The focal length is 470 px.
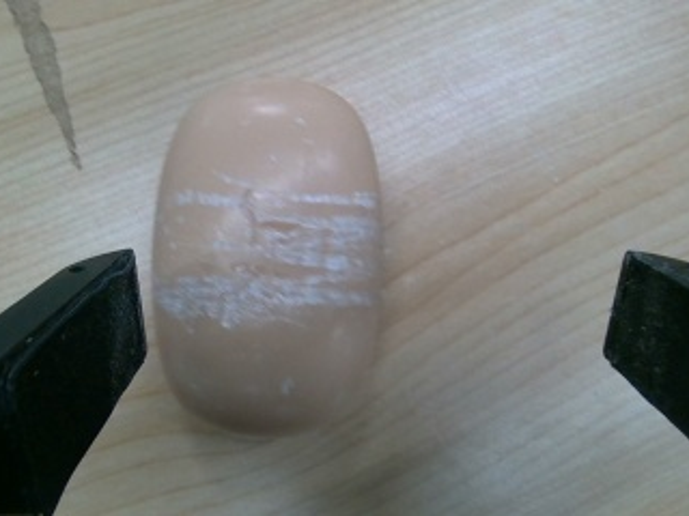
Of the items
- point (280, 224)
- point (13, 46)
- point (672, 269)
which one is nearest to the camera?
point (672, 269)

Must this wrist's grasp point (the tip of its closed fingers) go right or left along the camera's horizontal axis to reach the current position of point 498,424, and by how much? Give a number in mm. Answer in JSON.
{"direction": "right", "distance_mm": 40}

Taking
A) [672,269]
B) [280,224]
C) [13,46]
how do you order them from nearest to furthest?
1. [672,269]
2. [280,224]
3. [13,46]

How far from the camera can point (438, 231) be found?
0.138 meters

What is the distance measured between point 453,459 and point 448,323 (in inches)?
1.58

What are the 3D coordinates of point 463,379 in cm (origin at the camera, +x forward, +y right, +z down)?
(13.8, 3.5, 3.6)

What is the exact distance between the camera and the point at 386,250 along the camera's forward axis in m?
0.137

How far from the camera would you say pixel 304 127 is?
0.374 feet

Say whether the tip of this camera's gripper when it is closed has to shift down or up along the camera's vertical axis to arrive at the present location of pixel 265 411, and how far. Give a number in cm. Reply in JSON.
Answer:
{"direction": "down", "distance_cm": 3.0}

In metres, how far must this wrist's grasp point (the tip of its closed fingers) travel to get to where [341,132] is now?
0.039

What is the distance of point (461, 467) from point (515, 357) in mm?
36

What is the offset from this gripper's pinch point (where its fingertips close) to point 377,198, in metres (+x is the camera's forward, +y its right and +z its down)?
(0.004, 0.003, -0.022)

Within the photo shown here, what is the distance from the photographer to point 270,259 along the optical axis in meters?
0.110

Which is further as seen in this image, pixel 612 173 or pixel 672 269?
pixel 612 173

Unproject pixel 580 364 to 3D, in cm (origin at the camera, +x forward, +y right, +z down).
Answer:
(14.0, 6.9, 3.1)

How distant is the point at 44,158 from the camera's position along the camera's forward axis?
0.133 metres

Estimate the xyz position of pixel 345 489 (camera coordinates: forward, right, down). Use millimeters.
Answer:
(137, 0, 68)

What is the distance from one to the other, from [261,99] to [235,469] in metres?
0.105

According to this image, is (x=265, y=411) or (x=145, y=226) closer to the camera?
(x=265, y=411)

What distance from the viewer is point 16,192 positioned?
132mm

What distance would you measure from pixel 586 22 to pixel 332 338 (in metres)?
0.119

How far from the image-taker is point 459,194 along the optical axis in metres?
0.139

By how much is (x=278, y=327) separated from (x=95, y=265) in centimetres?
4.3

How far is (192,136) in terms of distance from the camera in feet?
0.384

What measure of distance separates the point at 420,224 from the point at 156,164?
79 mm

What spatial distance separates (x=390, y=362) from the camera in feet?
0.451

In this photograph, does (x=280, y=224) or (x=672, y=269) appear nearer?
(x=672, y=269)
